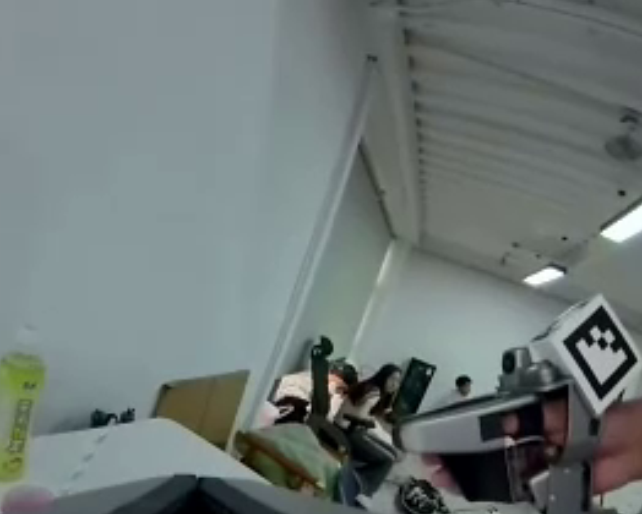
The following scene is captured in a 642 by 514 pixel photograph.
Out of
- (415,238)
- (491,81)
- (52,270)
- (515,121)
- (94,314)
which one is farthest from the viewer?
(415,238)

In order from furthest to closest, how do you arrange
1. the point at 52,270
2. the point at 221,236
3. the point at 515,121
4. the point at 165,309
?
1. the point at 515,121
2. the point at 221,236
3. the point at 165,309
4. the point at 52,270

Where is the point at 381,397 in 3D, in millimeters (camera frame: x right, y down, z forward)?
(491, 1049, 2781)

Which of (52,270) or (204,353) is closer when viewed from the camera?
(52,270)

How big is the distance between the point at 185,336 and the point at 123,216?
1.506ft

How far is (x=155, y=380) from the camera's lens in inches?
35.88

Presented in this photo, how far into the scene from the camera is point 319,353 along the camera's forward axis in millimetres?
2936

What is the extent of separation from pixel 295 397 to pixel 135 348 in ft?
6.708

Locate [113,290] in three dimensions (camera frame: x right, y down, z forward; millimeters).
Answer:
(-428, 63, 688)

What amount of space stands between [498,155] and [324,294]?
1756 mm

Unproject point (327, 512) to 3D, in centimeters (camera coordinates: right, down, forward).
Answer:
(0.5, 6.4, 8.3)

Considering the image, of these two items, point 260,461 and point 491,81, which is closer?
point 260,461

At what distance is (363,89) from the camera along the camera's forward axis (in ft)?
6.447

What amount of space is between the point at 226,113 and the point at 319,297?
2.140 m

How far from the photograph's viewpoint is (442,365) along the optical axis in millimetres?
5656

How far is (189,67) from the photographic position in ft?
2.461

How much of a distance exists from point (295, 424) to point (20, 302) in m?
1.393

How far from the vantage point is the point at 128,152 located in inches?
25.41

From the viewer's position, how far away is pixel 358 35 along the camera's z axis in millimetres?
1770

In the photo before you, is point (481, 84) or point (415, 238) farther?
point (415, 238)

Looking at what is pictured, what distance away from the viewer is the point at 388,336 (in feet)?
18.992

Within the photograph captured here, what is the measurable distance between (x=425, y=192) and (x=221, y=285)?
3.675 m

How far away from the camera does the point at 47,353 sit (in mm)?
548
